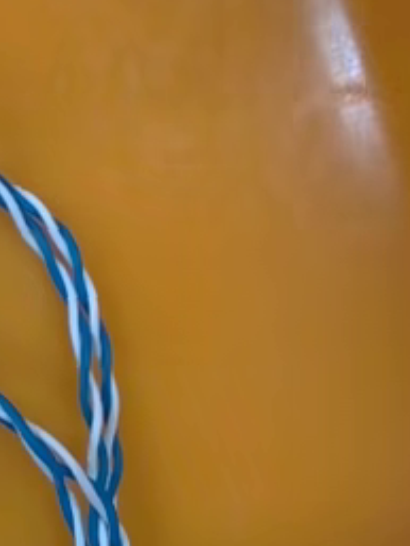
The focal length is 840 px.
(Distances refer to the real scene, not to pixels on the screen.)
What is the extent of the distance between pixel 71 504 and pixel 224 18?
65 mm

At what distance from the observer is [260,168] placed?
109 millimetres

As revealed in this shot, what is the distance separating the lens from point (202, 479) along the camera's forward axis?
0.11 meters

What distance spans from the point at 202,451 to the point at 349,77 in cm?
5.2

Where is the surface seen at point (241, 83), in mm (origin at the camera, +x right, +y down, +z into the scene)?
(5, -24, 108)

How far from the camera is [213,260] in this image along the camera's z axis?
10.9 centimetres

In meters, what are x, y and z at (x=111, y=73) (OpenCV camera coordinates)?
(-0.012, -0.026, 0.106)

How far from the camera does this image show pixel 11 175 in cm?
10.5

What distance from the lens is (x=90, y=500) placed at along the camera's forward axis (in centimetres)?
10.7

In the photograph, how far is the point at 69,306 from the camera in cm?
10.7

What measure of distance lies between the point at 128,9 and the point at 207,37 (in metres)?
0.01

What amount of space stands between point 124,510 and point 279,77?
59 millimetres

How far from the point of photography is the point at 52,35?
0.10 meters

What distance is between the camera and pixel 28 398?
107 mm

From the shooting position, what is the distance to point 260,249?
0.11 meters

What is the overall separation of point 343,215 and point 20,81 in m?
0.04

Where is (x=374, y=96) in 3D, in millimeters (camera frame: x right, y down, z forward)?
(22, -23, 110)
